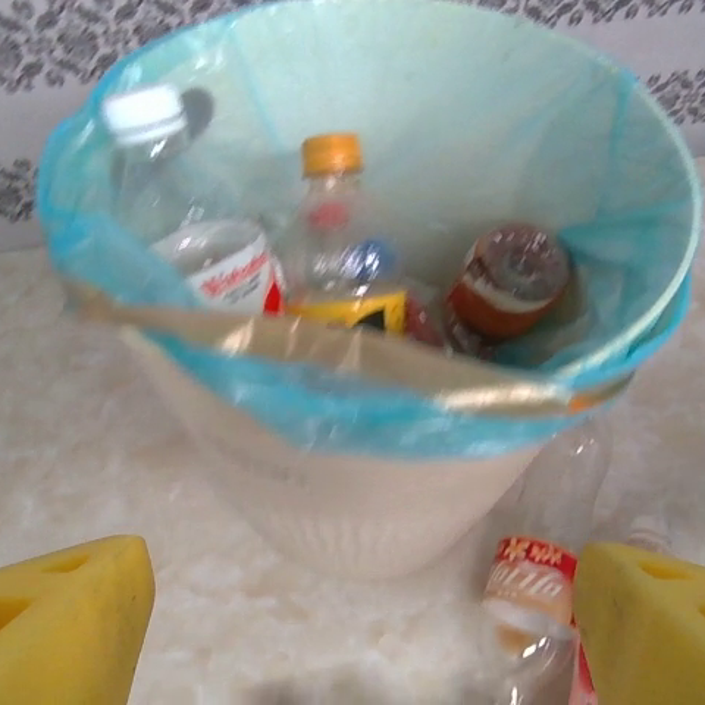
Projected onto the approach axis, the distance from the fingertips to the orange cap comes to 228 mm.
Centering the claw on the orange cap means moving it 15 mm left and 38 mm up.
